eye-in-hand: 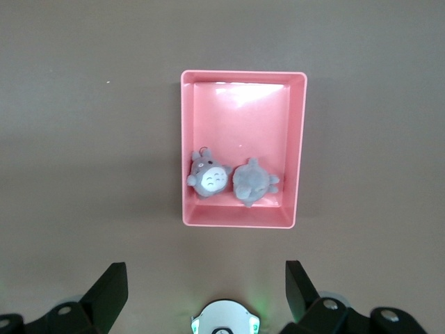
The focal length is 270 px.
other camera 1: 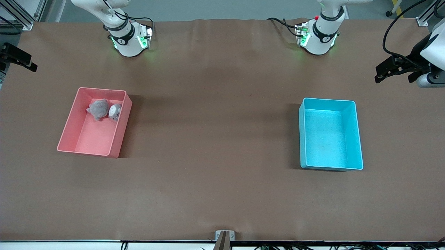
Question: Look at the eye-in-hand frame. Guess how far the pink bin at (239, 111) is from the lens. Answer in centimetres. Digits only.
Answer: 62.5

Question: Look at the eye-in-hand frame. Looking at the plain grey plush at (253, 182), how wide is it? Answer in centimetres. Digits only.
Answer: 8.9

